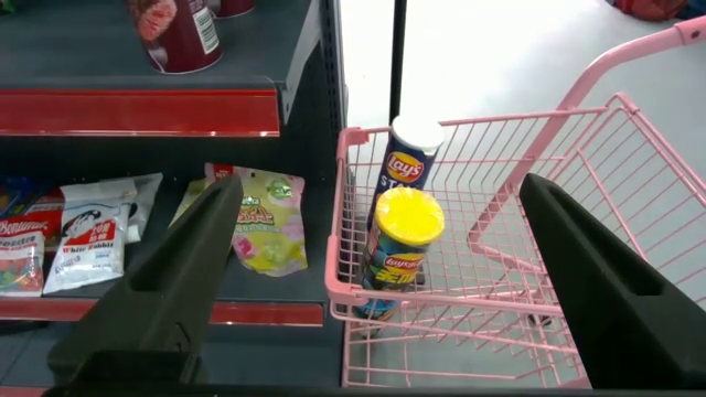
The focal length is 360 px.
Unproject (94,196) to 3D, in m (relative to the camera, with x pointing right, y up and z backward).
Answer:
(-0.518, 0.009, -0.730)

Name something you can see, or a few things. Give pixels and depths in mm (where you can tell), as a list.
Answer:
- pink cart (498, 121)
- pale green bag (259, 221): 589 mm
- white bag (95, 238): 680 mm

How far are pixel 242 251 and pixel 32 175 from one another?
593mm

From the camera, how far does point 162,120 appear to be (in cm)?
32.2

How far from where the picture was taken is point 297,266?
0.657m

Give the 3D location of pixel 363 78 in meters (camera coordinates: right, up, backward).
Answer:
(0.070, 0.639, -1.883)

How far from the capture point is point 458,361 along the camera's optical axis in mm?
1013

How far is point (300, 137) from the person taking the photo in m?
0.724

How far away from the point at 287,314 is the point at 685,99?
2.532 m

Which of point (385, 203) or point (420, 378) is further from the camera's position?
point (420, 378)

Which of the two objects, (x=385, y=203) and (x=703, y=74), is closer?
(x=385, y=203)

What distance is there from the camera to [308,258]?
0.681m

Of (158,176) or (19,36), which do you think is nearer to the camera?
(19,36)

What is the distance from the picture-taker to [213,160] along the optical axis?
2.552 feet

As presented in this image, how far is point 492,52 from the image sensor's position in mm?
2308

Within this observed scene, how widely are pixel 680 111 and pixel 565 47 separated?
0.754 metres

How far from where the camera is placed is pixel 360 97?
1.787 m

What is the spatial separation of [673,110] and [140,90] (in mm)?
2559
